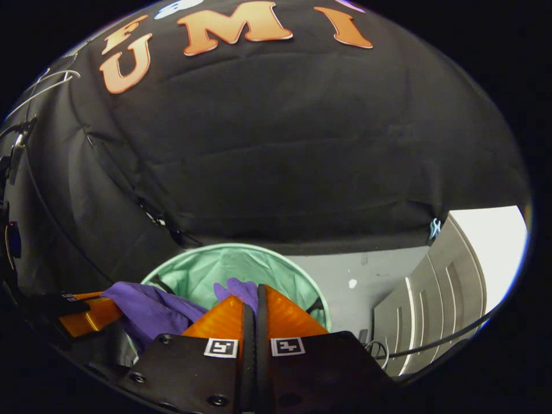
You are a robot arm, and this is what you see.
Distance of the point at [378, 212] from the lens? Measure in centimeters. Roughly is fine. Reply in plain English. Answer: The depth of the point at [378, 212] is 81 centimeters.
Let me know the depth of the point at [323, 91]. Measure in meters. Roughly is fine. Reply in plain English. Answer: The range from the camera to the point at [323, 91] is 0.48 meters.
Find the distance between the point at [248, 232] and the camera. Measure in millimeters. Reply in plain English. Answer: The camera is separated from the point at [248, 232] by 928 millimeters.
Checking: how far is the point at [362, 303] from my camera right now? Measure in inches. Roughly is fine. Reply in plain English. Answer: From the viewpoint of this photo, the point at [362, 303] is 28 inches away.
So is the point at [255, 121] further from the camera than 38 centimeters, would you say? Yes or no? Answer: Yes
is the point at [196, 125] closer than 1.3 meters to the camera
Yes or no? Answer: Yes
